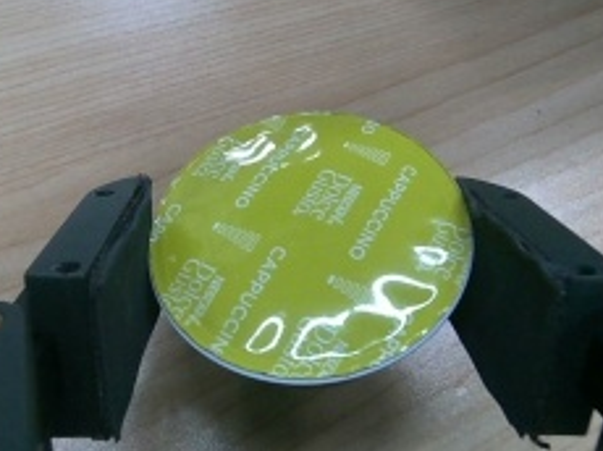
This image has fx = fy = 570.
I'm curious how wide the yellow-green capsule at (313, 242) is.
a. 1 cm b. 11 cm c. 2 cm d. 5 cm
d
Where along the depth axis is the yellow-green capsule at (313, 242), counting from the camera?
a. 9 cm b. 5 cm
a
